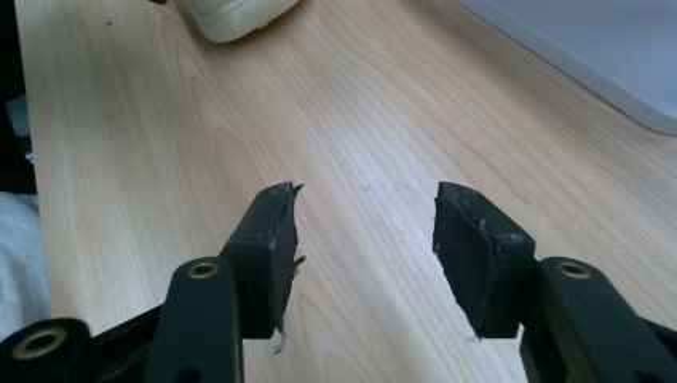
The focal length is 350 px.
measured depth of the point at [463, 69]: 23.1 cm
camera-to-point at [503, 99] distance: 21.5 cm
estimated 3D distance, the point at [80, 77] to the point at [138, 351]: 30.1 cm
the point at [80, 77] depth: 28.0 cm
